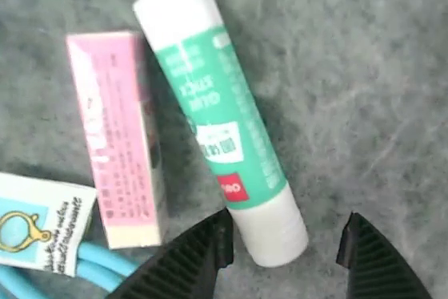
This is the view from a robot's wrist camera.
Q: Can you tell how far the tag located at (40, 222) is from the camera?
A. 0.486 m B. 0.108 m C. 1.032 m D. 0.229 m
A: B
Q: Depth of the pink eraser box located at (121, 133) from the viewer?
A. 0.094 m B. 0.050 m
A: A
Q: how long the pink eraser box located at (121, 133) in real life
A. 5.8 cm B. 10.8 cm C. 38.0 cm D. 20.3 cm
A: A
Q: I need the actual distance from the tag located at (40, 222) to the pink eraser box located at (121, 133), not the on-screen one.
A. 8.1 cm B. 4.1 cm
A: B
